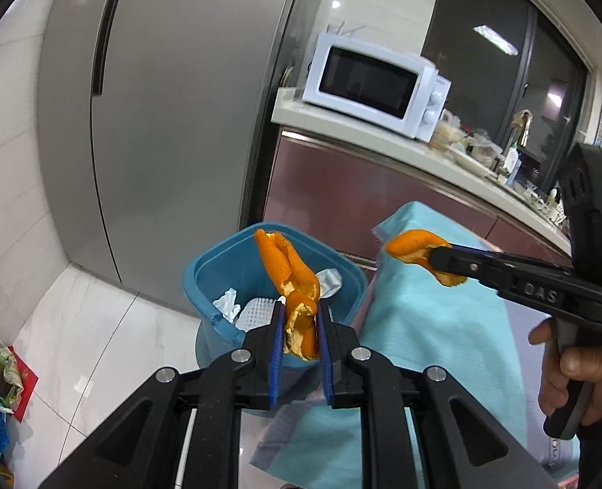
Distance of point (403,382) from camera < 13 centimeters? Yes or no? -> Yes.
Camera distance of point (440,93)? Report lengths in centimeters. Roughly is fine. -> About 63 centimeters from the camera.
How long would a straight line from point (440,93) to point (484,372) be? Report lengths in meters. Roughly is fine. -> My estimate is 0.83 meters.
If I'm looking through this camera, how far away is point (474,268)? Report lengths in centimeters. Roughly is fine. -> 15 centimeters.
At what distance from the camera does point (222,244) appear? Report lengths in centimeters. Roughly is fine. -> Around 34 centimeters.
